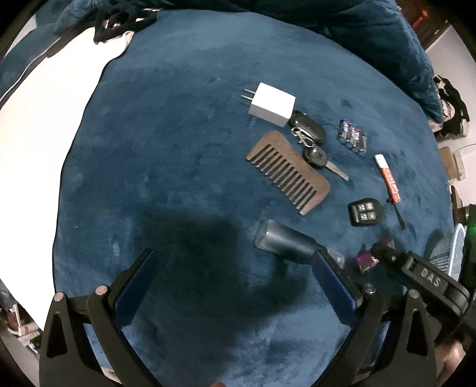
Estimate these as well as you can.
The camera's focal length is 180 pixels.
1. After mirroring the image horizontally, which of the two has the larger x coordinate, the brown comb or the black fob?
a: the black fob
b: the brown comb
b
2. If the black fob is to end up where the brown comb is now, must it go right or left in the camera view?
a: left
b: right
a
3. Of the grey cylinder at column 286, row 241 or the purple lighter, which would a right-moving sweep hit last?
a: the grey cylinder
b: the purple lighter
b
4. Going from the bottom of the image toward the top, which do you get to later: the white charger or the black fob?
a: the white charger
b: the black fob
a
